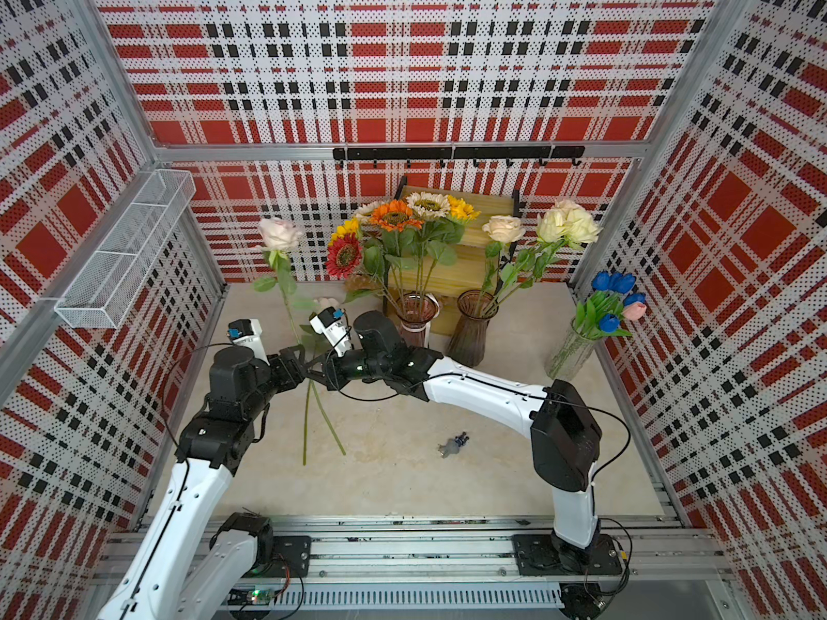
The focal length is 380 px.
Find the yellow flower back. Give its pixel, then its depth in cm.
(352, 225), 75.4 cm
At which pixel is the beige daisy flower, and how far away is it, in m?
(432, 208), 0.749 m
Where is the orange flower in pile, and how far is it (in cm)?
(393, 217), 75.2 cm
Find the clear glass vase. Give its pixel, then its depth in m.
(578, 350), 0.897 m
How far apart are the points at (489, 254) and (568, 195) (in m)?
0.397
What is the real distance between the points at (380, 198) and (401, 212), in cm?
31.3
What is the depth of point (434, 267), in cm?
86.2
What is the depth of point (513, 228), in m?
0.782
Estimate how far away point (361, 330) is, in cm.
63.1
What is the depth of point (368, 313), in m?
0.663
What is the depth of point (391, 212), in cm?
77.4
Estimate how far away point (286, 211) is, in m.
1.085
